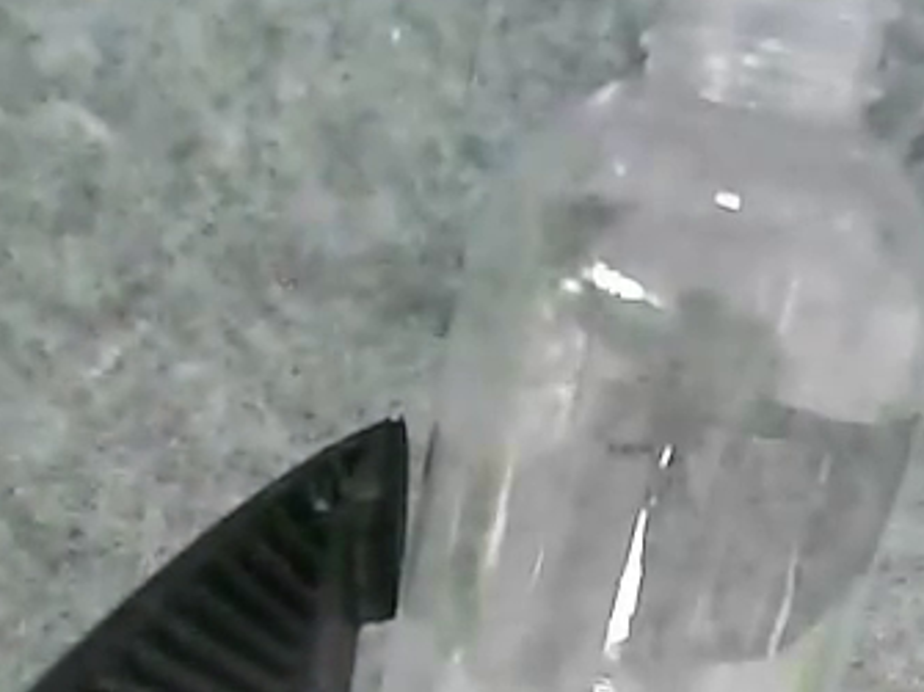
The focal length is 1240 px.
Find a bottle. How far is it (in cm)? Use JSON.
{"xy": [696, 343], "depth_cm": 12.3}
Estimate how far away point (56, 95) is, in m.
0.121
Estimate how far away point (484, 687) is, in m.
0.133
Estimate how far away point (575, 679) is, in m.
0.132
